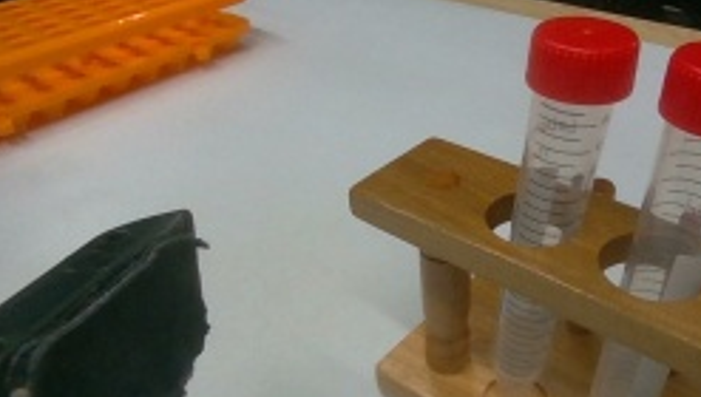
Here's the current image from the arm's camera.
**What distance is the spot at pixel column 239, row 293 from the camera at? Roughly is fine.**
About 10in.

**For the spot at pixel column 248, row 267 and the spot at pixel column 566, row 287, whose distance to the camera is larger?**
The spot at pixel column 248, row 267 is the farther one.

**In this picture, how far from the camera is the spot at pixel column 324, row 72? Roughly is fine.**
17in from the camera.

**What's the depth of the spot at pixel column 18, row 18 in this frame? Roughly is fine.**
Around 18in.

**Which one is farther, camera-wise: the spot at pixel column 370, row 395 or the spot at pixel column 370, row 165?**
The spot at pixel column 370, row 165 is more distant.

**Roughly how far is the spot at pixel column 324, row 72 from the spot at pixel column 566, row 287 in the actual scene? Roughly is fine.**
Just about 13in.

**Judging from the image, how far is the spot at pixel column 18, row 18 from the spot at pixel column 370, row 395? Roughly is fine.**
It comes to 15in.

